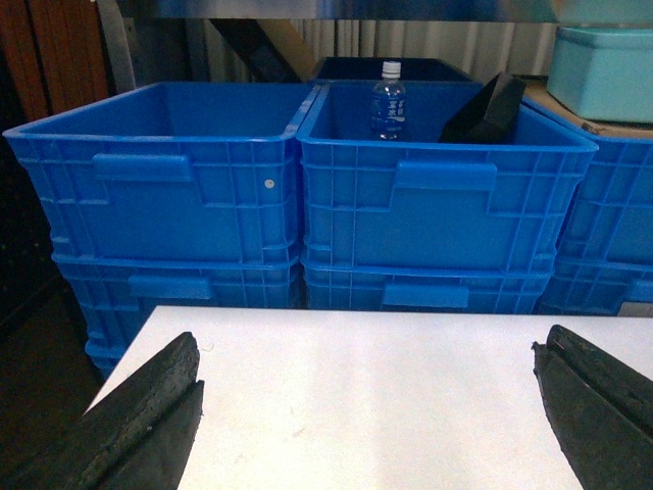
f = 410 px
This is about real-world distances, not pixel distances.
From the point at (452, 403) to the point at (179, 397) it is 14.1 inches.
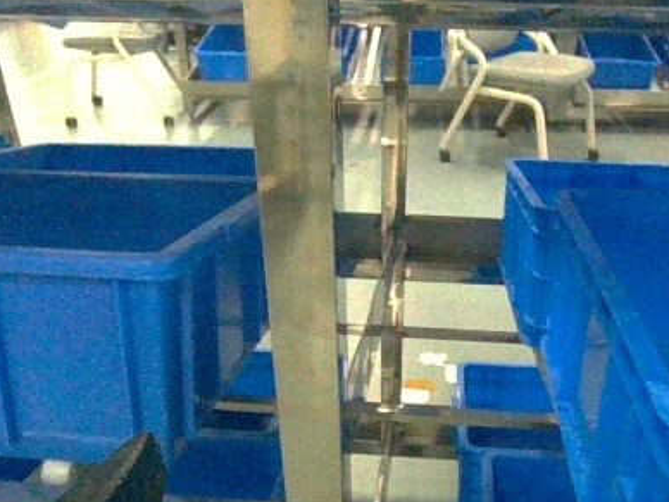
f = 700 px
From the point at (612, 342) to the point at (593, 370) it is 3.4 inches.
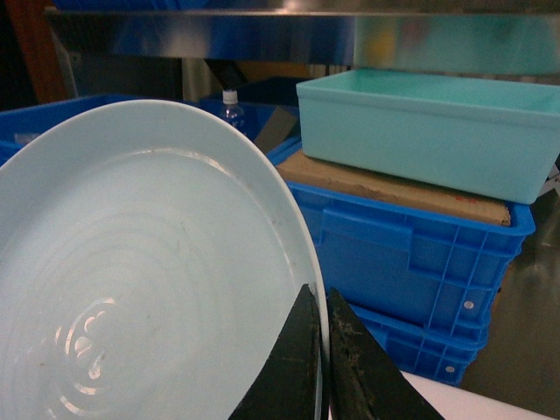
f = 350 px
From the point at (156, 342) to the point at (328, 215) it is 12.1 inches.
